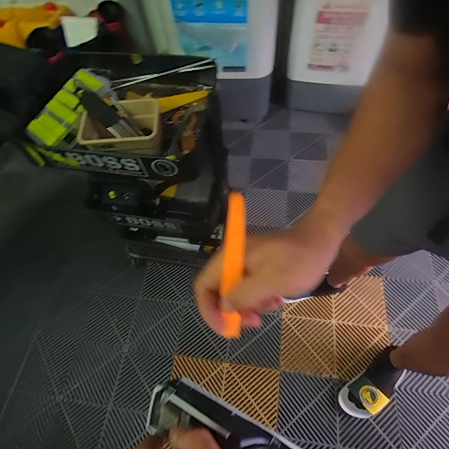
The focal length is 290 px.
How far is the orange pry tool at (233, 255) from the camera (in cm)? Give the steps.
Opposite edges: (236, 191), (228, 338)
Actual size across the line of sight ≈ 12.4 cm
Size in pixels = √((236 - 228)² + (338 - 191)²) = 147 px
Depth = focal length · actual size / size in pixels = 290 · 12.4 / 147 = 24.5 cm
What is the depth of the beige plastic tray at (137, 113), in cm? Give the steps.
Opposite edges: (78, 127), (161, 127)
Actual size across the line of sight ≈ 18.0 cm
Size in pixels = 161 - 78 = 83 px
Depth = focal length · actual size / size in pixels = 290 · 18.0 / 83 = 62.9 cm
